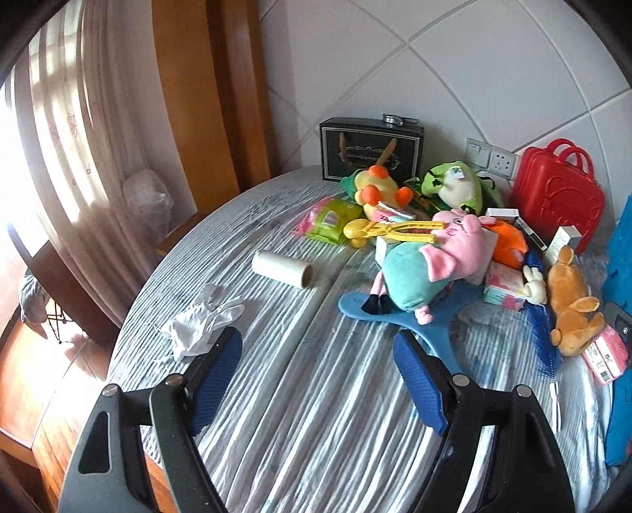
real distance the cardboard tube at x=283, y=269 to the pink pig at x=435, y=264 ... 23.2 cm
deeper object, the cardboard tube at x=283, y=269 vs the pink pig at x=435, y=264 ... The cardboard tube
estimated width of the cardboard tube at x=283, y=269 ... 4.4 cm
true length of the cardboard tube at x=283, y=269 ... 10.7 cm
